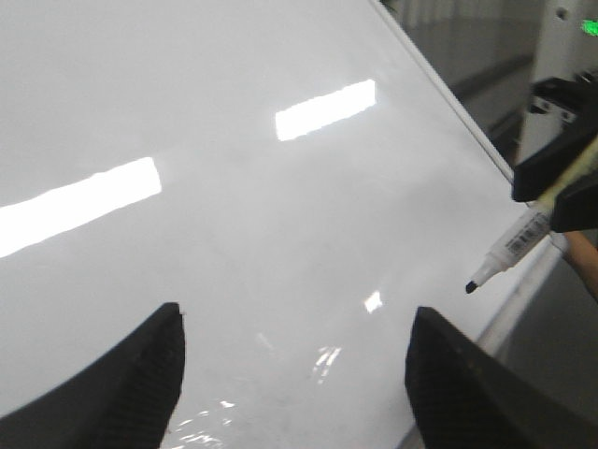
Laterally, the marker lies away from the gripper tips by 0.12 meters right.
